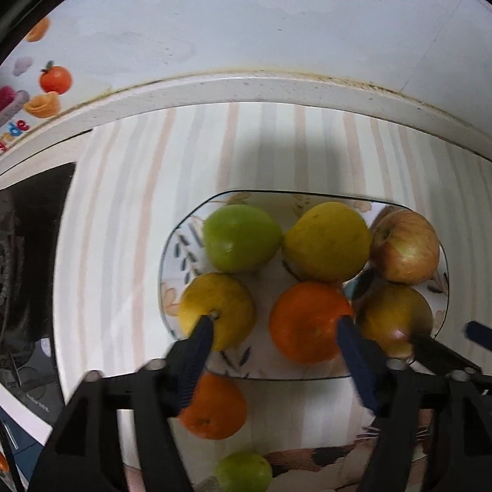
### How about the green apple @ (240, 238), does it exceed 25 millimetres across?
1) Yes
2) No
1

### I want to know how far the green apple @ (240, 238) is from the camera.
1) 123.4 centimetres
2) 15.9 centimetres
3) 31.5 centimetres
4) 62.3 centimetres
2

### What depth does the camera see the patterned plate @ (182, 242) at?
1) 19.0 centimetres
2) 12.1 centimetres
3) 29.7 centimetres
1

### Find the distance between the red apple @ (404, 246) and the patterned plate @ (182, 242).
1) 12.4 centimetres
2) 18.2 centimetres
2

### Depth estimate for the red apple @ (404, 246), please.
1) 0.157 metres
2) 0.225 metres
1

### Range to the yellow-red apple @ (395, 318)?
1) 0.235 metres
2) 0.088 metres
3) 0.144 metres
3

